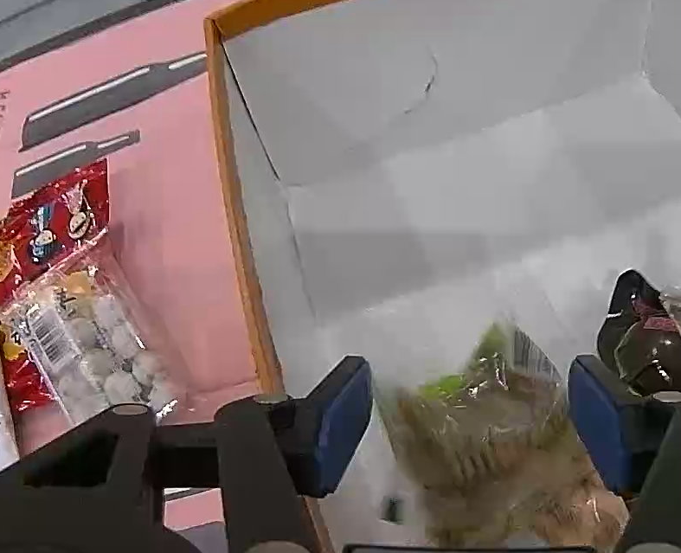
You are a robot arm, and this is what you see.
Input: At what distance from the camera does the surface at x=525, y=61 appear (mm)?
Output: The range from the camera to the surface at x=525, y=61 is 282 mm.
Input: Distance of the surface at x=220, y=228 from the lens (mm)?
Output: Along the camera's viewing axis, the surface at x=220, y=228 is 324 mm out.
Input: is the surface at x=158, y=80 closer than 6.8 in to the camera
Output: No.
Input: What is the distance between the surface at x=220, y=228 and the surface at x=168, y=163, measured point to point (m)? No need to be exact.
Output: The distance from the surface at x=220, y=228 to the surface at x=168, y=163 is 0.06 m.
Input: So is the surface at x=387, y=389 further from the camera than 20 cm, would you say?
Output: Yes.
